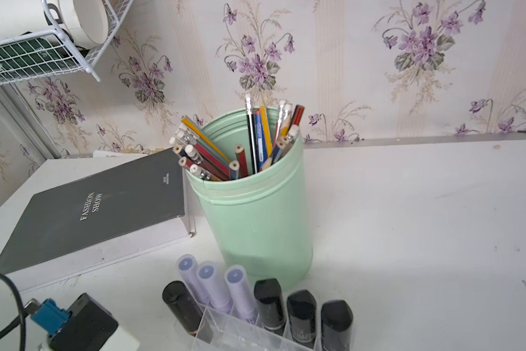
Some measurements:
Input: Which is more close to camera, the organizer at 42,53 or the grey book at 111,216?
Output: The organizer.
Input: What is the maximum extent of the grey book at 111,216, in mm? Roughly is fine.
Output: 270 millimeters.
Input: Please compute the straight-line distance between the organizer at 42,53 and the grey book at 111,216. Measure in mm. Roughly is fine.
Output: 194 millimeters.
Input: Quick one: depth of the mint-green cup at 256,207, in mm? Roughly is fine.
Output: 231 millimeters.
